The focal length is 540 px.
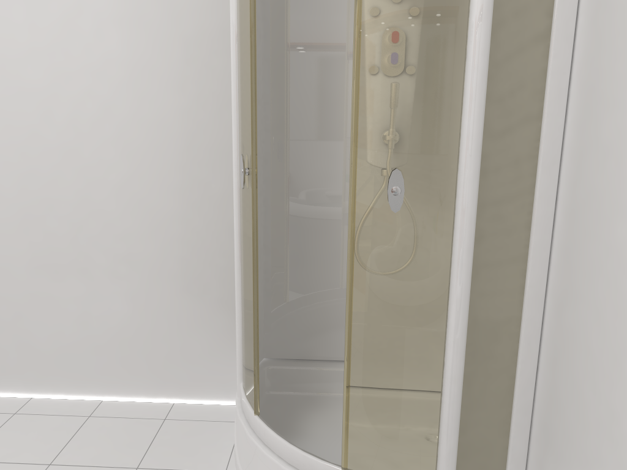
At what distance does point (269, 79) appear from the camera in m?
2.14

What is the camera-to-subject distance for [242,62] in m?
1.68

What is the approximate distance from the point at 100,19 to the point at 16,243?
3.35 feet

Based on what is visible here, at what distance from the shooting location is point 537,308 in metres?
1.41

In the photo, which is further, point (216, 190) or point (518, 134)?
point (216, 190)

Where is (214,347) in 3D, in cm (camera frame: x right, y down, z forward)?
(-45, 51, 243)

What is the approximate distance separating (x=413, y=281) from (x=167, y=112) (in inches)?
52.6

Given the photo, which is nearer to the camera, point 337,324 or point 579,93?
point 579,93

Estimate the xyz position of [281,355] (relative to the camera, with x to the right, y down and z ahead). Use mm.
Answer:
(-139, 531, 2395)

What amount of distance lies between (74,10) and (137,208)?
82 centimetres

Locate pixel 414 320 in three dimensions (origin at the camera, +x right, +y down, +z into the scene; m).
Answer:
(0.26, 0.22, 1.41)

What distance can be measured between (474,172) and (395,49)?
345 mm

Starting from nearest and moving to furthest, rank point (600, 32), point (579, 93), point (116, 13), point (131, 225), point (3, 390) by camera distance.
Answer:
point (600, 32)
point (579, 93)
point (116, 13)
point (131, 225)
point (3, 390)

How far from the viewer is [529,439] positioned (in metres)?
1.51

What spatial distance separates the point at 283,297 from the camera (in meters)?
2.34

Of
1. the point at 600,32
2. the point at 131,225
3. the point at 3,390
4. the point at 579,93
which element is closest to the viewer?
the point at 600,32

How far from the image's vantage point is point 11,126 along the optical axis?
225cm

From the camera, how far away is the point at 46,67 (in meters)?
2.19

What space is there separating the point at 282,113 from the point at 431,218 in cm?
102

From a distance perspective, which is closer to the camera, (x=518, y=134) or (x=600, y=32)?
(x=600, y=32)

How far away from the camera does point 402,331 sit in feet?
4.67

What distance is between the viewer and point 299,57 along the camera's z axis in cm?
212

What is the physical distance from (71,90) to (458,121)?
1649mm
